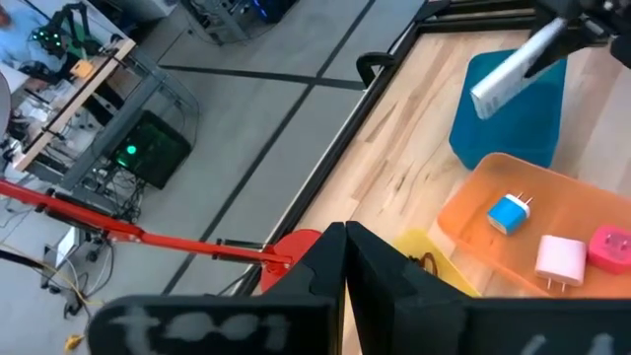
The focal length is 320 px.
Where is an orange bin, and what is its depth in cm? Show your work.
Position in the image: (573, 207)
Opposite edges: (523, 286), (564, 176)
Apparent size = √((564 - 523)² + (286 - 176)²) = 117 px
Physical size ≈ 13.5 cm
Depth = focal length · physical size / apparent size = 320 · 13.5 / 117 = 36.9 cm
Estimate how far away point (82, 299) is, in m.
2.340
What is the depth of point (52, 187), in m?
2.400
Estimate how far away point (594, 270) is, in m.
0.348
